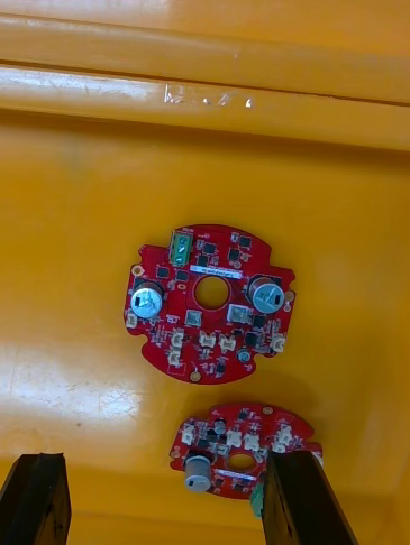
the spot at pixel <407, 15>-the spot at pixel <160, 84> closer to camera: The spot at pixel <160, 84>.
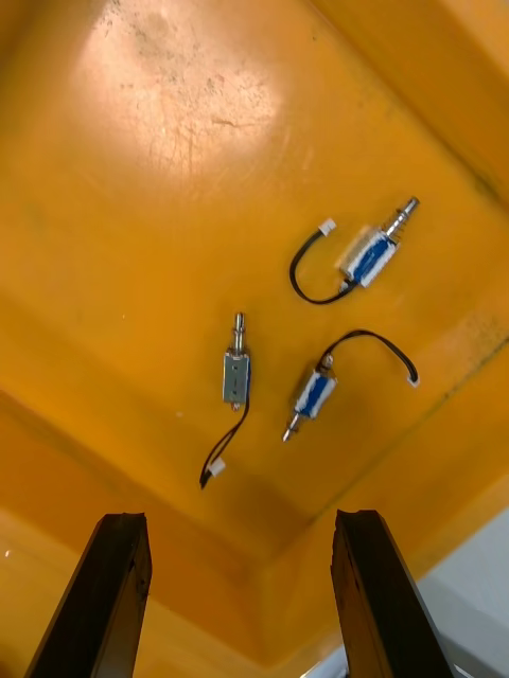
the spot at pixel <77, 441>-the spot at pixel <405, 220> closer to camera: The spot at pixel <405, 220>.
